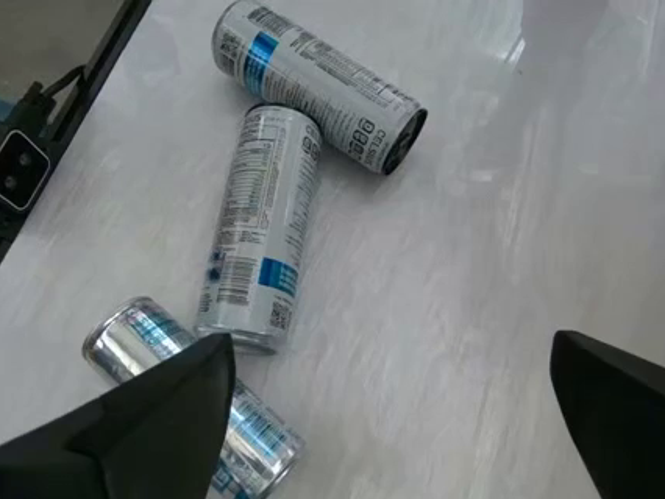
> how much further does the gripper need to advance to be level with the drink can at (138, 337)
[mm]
About 168 mm
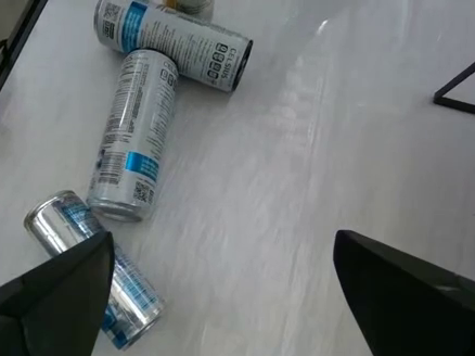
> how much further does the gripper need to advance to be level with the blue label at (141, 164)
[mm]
About 198 mm
